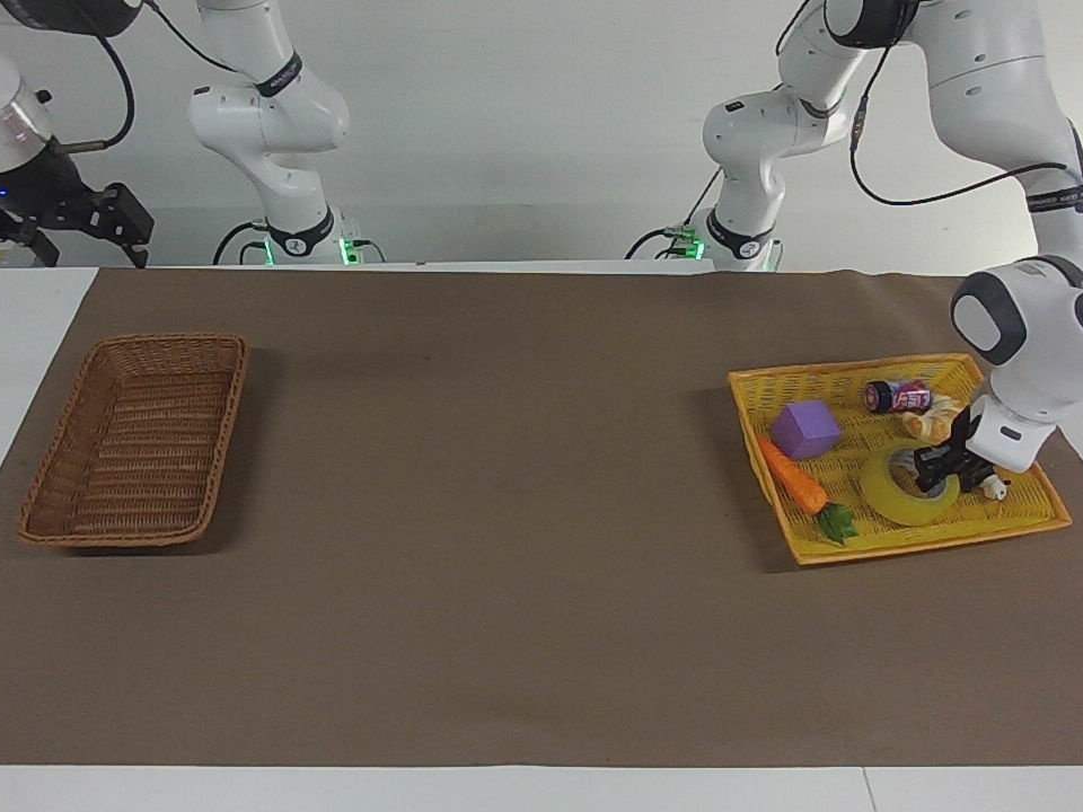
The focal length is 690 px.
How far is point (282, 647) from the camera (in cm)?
85.7
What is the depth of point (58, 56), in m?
1.533
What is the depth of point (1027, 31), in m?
0.716
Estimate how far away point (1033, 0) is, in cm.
71.8
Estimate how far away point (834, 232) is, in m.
2.010
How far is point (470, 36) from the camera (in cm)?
151.3
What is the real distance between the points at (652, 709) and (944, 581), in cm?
44.1
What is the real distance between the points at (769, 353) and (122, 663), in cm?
102.5
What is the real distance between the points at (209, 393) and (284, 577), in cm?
33.1
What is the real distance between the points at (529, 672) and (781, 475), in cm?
43.8
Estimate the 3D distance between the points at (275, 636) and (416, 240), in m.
1.343
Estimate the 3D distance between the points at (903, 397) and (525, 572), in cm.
62.7
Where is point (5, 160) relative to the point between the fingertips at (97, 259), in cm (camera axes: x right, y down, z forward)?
3.1, -4.2, -17.4
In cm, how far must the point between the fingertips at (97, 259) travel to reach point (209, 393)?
35.8
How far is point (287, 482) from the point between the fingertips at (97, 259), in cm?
39.0
